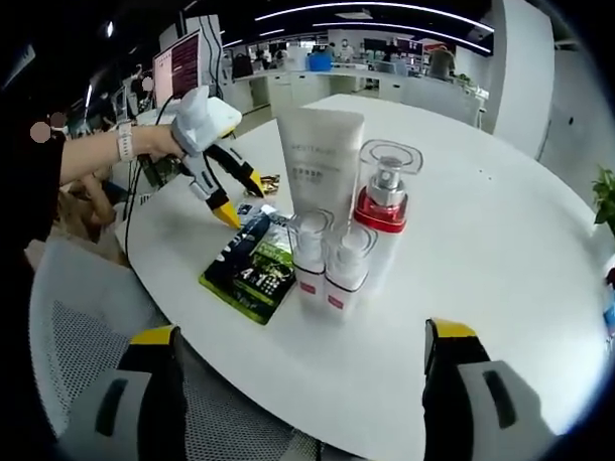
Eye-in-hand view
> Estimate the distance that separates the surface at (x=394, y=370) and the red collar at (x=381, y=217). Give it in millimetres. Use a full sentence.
The segment joining the surface at (x=394, y=370) and the red collar at (x=381, y=217) has a length of 154 mm.
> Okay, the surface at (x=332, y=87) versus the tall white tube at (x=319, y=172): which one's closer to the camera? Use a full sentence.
For the surface at (x=332, y=87) versus the tall white tube at (x=319, y=172), closer to the camera is the tall white tube at (x=319, y=172).
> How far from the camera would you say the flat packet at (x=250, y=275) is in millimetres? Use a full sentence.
The picture puts the flat packet at (x=250, y=275) at a depth of 251 mm.
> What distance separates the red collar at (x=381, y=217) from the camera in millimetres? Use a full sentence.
From the viewpoint of this photo, the red collar at (x=381, y=217) is 131 mm away.
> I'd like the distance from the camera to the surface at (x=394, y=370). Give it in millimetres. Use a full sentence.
From where the picture was taken, the surface at (x=394, y=370) is about 162 mm away.
